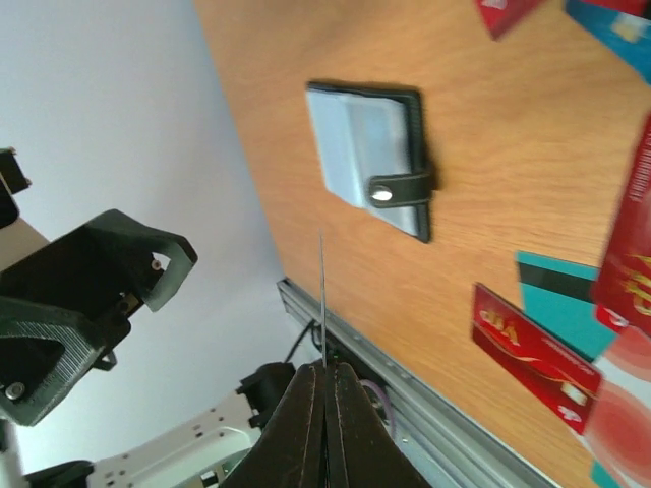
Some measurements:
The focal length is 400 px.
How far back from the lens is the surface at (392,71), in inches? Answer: 9.9 in
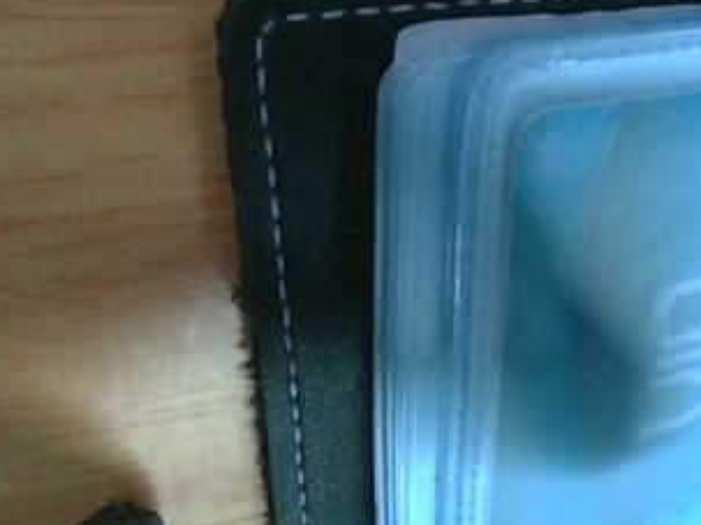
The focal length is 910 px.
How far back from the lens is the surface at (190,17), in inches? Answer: 3.0 in
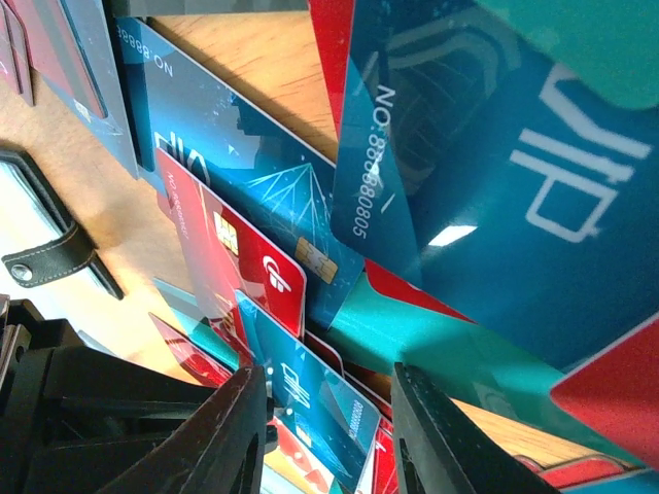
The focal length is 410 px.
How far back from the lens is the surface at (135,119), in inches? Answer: 4.1 in
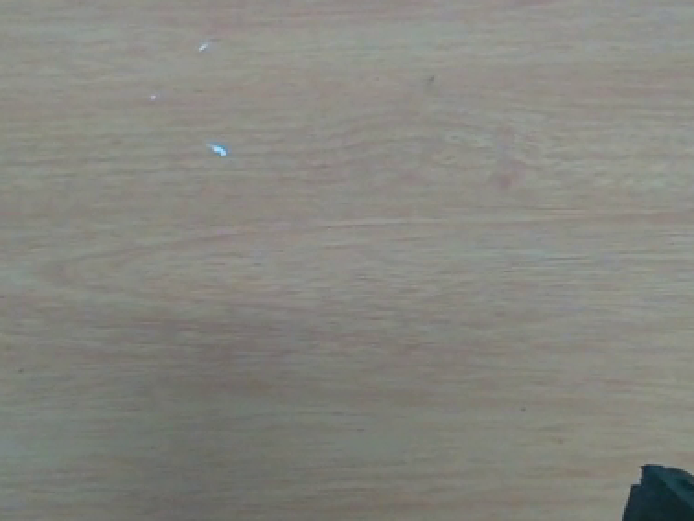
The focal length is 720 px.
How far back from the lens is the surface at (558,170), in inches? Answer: 10.8 in
